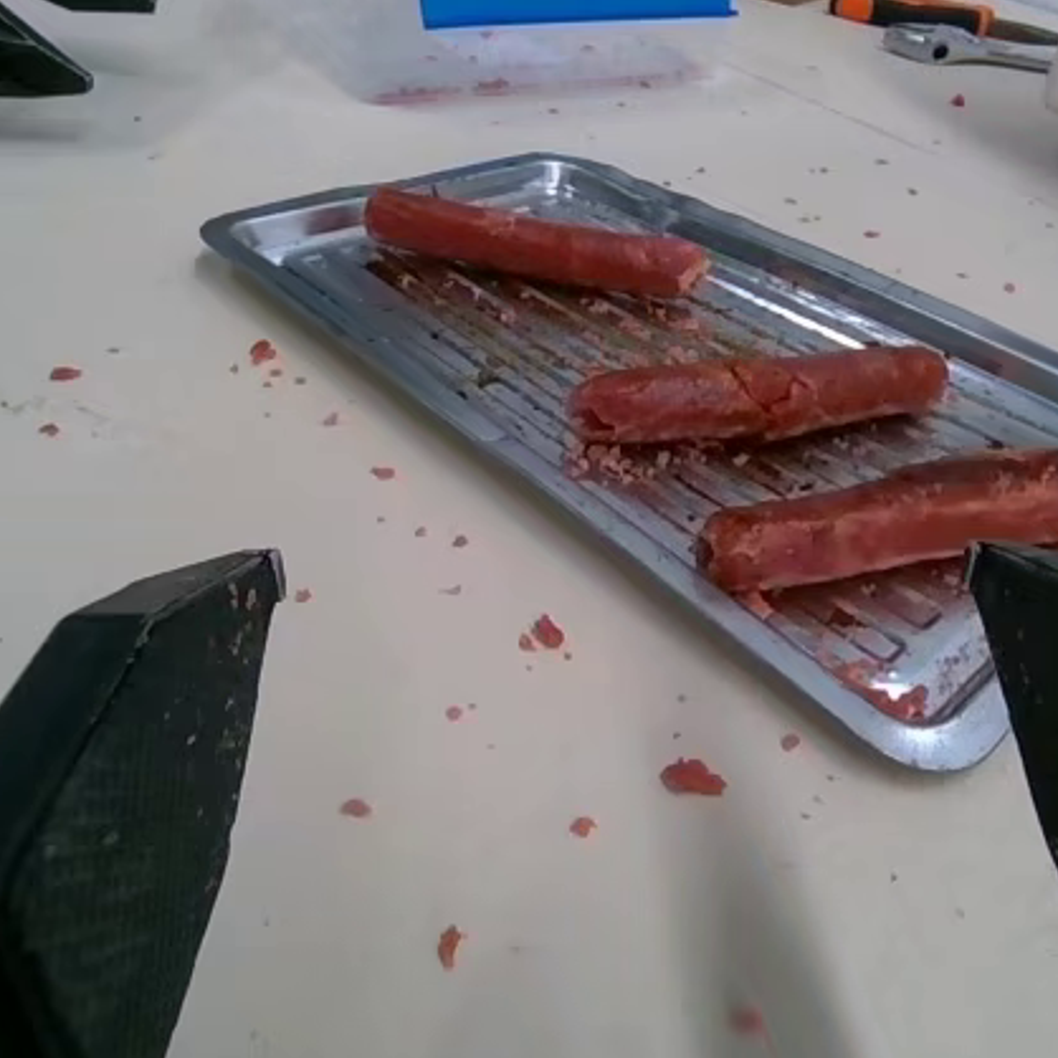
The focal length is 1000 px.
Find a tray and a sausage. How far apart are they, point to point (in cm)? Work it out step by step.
Tray: pixel (489, 350), depth ≈ 25.2 cm
Sausage: pixel (659, 267), depth ≈ 27.5 cm
Difference in the image plane ≈ 5.2 cm
Depth difference = 27.5 − 25.2 = 2.3 cm
Straight-line distance = √(difference in the image plane² + depth difference²) = √(5.2² + 2.3²) = 5.7 cm
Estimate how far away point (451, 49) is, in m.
0.400
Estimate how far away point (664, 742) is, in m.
0.168
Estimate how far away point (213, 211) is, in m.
0.320
